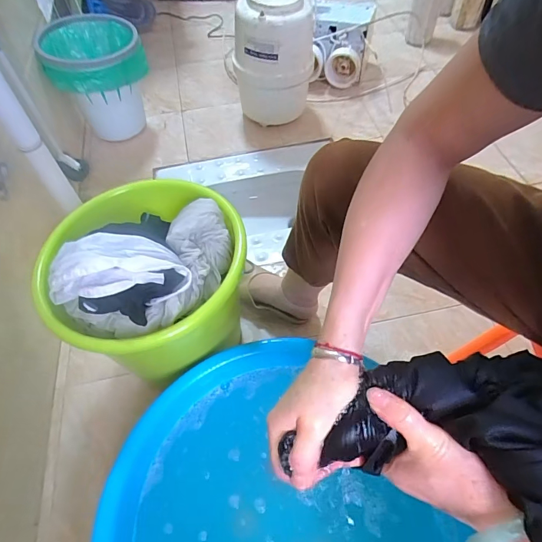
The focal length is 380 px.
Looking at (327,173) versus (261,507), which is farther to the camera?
(261,507)

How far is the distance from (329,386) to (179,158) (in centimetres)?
102.3

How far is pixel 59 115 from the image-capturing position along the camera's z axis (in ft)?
3.480

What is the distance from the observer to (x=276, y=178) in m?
1.134

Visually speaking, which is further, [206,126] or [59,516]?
[206,126]

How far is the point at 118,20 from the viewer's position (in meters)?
1.051

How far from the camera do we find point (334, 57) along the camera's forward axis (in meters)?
1.267

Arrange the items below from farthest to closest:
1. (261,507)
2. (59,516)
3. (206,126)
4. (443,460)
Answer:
(206,126), (59,516), (261,507), (443,460)

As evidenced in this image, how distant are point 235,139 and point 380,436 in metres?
1.062

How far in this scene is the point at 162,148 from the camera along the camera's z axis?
1.190 meters

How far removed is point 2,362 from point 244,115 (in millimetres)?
916

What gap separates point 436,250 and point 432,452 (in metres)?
0.210

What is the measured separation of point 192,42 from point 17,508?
5.118 feet

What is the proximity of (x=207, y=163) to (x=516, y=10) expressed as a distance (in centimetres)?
98.7

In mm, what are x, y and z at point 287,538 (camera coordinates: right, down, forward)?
(22, 365, 521)

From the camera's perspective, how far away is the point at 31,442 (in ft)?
2.182

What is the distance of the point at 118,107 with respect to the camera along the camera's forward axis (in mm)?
1113

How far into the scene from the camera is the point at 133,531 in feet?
1.715

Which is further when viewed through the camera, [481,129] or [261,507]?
[261,507]

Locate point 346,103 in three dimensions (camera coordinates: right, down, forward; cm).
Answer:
(25.7, -57.4, 130.5)

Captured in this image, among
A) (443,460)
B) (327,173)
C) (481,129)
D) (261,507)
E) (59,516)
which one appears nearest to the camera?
(443,460)

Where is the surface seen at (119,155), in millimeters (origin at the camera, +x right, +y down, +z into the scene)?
(-464, -353, 1166)

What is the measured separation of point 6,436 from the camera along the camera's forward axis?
24.33 inches
